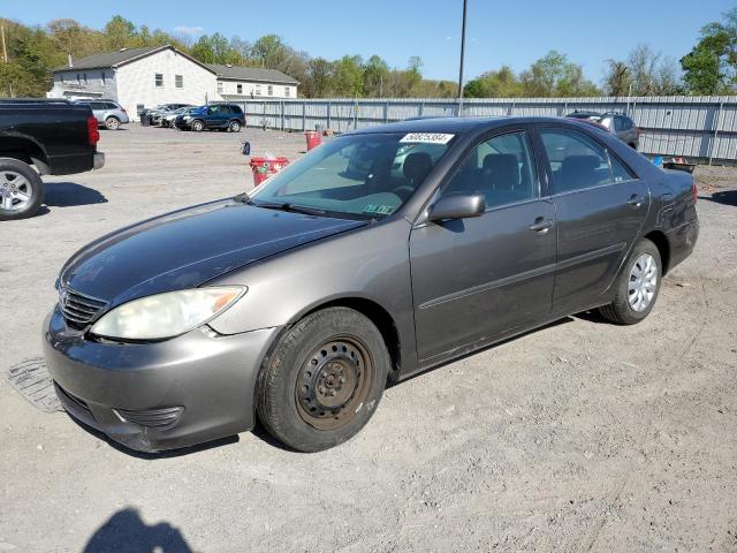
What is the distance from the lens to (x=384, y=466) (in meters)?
2.98

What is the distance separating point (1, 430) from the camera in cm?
327

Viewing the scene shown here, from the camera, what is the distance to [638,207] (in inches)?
181

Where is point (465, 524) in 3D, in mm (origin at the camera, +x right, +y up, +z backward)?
(417, -1064, -2561)

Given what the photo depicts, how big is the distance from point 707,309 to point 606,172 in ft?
6.15

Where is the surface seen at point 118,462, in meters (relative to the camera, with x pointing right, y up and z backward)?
(-1.25, -0.93, -2.99)

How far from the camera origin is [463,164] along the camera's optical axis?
359cm

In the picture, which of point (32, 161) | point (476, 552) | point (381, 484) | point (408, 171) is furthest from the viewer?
point (32, 161)

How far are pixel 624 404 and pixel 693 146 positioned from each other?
71.9 feet

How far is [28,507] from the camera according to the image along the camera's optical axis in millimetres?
2648

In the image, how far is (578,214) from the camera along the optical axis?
13.5 ft

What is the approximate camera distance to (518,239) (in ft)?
12.3

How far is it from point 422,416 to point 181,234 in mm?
1741

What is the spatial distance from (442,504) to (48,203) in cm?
1028

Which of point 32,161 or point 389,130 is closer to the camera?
point 389,130

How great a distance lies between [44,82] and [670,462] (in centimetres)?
7768

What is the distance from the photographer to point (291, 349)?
2.80 meters

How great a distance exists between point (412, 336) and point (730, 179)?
17.6 m

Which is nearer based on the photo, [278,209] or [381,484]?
[381,484]

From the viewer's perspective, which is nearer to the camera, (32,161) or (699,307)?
(699,307)

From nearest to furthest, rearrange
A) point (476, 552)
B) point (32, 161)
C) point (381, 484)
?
point (476, 552) → point (381, 484) → point (32, 161)

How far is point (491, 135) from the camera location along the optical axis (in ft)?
12.5

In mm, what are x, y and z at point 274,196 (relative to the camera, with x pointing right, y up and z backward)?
(-639, 545, -4066)
